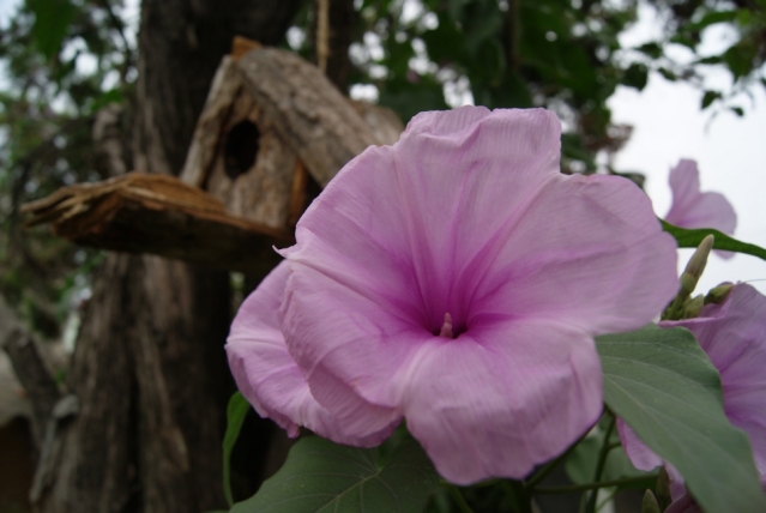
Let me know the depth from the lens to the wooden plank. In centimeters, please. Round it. 40
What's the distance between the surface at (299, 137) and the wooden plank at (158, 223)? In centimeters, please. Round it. 12
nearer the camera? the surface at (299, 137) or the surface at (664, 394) surface at (664, 394)
